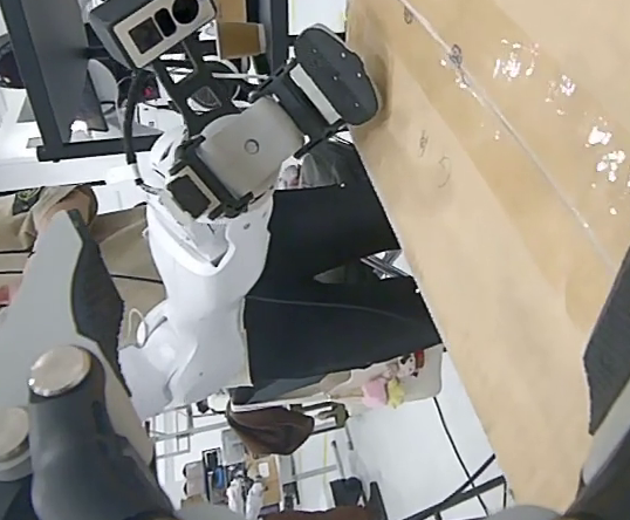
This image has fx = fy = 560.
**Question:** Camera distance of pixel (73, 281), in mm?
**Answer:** 102 millimeters.

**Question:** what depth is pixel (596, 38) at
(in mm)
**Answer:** 108 millimeters.

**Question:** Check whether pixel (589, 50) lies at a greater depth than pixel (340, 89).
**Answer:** No.

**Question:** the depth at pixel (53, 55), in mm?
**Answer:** 770 millimeters.

